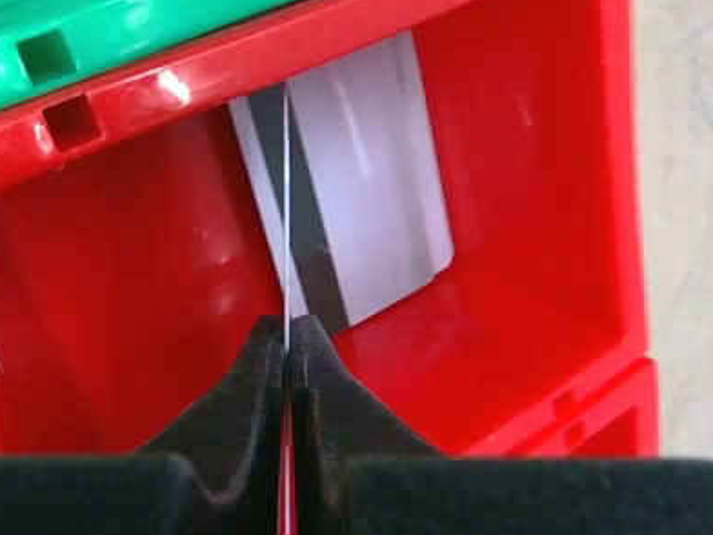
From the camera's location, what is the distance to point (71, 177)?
174 millimetres

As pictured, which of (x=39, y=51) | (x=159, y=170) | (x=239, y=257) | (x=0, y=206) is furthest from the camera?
(x=239, y=257)

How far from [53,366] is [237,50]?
0.114m

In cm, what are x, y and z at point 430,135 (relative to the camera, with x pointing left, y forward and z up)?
(-2.2, 22.2, 4.1)

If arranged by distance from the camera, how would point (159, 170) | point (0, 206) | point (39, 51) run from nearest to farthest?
point (39, 51) → point (0, 206) → point (159, 170)

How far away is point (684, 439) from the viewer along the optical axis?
396 millimetres

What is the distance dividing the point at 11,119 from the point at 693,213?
318mm

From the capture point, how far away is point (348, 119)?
20.3 centimetres

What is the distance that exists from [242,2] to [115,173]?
8.4cm

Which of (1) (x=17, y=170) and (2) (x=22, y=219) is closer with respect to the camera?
(1) (x=17, y=170)

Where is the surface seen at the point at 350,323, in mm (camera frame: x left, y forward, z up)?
(2, 227, -17)

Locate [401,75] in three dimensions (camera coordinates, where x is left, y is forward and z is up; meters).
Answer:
(-0.013, 0.210, 0.056)

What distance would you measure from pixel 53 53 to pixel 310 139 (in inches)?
4.09

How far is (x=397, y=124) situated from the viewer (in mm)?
213

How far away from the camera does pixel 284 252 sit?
7.98 inches

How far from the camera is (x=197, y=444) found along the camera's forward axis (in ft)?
0.262

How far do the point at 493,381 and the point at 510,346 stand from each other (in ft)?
0.055

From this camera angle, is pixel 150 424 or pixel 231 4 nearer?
pixel 231 4

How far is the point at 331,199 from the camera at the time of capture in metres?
0.208

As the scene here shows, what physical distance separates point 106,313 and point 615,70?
14.1 centimetres

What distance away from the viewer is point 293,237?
0.206 meters

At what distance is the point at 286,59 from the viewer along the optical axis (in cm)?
11.8

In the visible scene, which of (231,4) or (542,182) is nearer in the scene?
(231,4)
